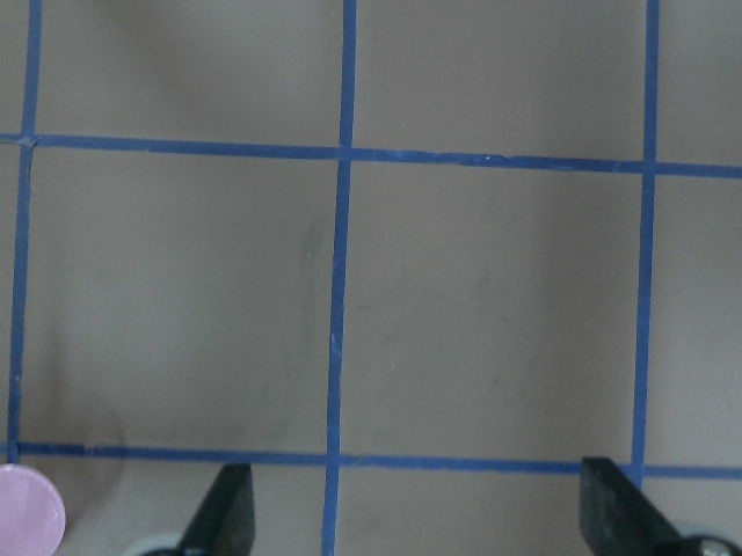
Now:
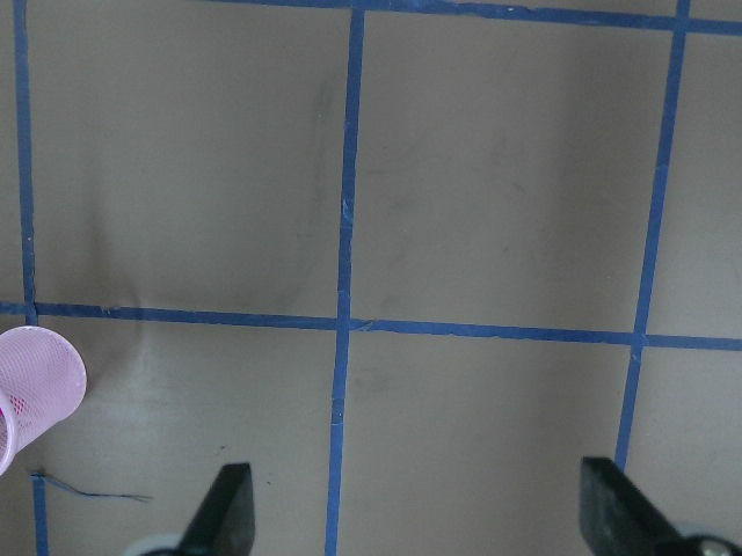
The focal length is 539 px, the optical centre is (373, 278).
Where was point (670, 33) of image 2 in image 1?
[640, 175]
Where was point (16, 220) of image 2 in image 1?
[6, 359]
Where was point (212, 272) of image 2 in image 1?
[200, 409]
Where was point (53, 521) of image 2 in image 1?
out of view
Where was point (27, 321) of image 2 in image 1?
[8, 461]
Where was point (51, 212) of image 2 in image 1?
[41, 351]
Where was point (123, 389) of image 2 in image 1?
[103, 533]
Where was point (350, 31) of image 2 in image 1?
[338, 178]
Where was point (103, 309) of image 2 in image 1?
[87, 448]
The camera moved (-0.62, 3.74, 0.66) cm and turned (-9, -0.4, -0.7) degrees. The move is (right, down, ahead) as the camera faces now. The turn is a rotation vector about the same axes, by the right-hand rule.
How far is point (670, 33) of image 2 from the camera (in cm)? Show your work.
Match in image 1: (640, 175)
Lens distortion: small
Without the rotation = (640, 175) rotated by (9, 0.4, 0.7) degrees = (658, 87)
Parallax in y = 87 - 33 = 54 px
Pixels from centre = 87 - 278 = -191 px
Depth = (focal length · move down - pixels from centre · move ahead) / parallax = (539 · 3.74 - (-191) · 0.66) / 54 = (2015.86 - (-126.06)) / 54 = 2141.92 / 54 = 39.7 cm
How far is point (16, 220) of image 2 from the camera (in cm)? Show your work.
Match in image 1: (6, 359)
Lens distortion: small
Without the rotation = (6, 359) rotated by (9, 0.4, 0.7) degrees = (15, 269)
Parallax in y = 269 - 220 = 49 px
Pixels from centre = 269 - 278 = -9 px
Depth = (focal length · move down - pixels from centre · move ahead) / parallax = (539 · 3.74 - (-9) · 0.66) / 49 = (2015.86 - (-5.94)) / 49 = 2021.8 / 49 = 41.3 cm
